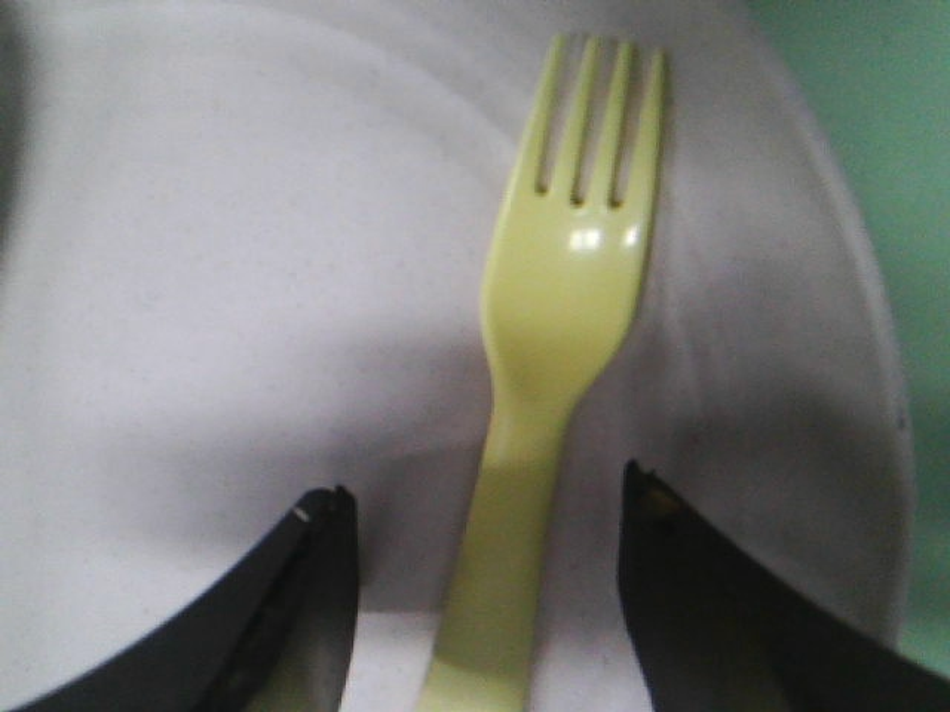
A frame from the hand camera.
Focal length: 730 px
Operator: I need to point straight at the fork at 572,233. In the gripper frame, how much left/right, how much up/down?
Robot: Right by 13 millimetres, then up by 46 millimetres.
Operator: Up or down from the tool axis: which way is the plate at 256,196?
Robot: Up.
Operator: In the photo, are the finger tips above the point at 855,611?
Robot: Yes.
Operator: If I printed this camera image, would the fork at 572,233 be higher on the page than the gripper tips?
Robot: Yes.
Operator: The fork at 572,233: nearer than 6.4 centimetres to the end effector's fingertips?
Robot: Yes.
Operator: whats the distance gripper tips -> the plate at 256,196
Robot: Roughly 70 millimetres.
